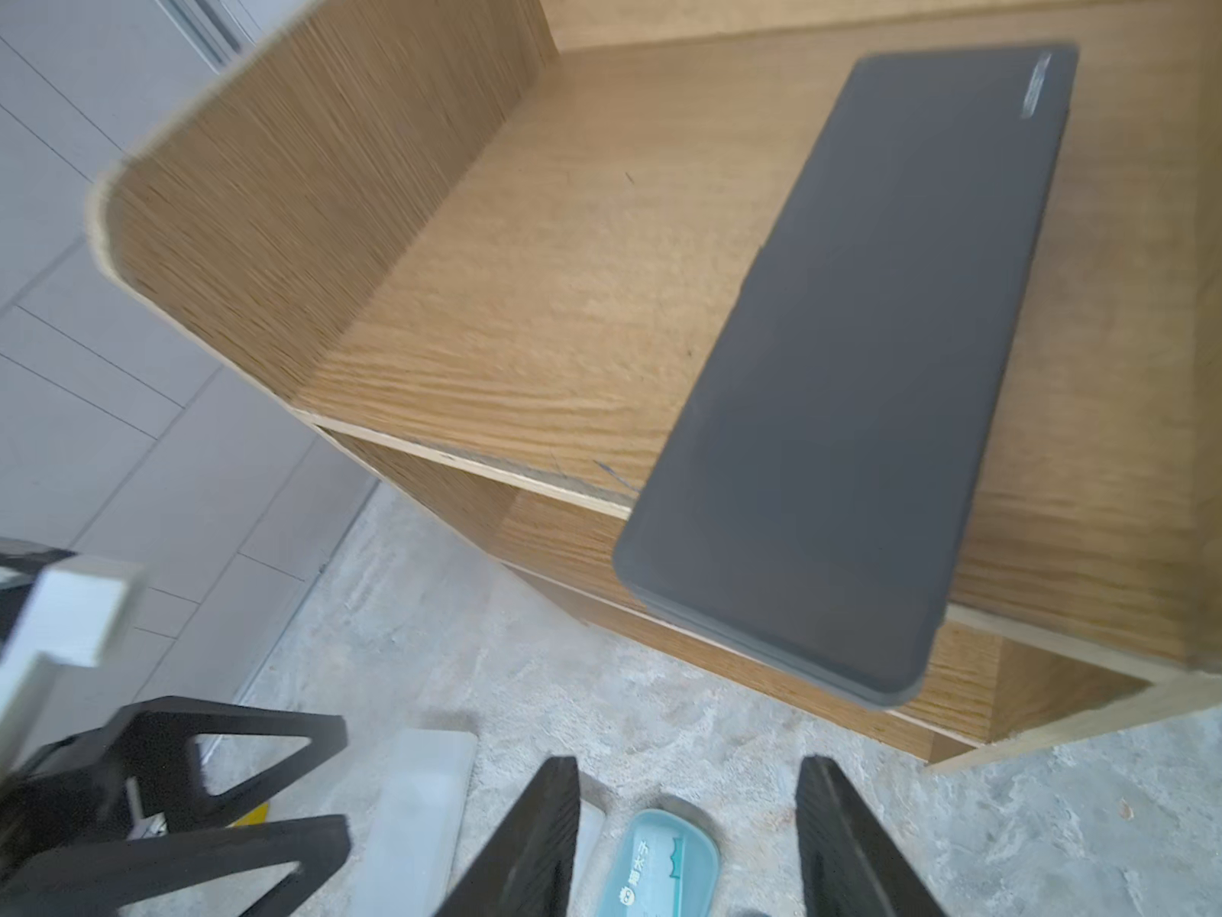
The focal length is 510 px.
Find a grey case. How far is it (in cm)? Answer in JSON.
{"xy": [792, 533], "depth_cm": 11.4}
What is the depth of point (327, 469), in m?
0.69
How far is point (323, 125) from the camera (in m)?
0.21
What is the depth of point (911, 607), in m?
0.10
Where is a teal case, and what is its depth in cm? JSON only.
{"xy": [664, 870], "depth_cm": 38.0}
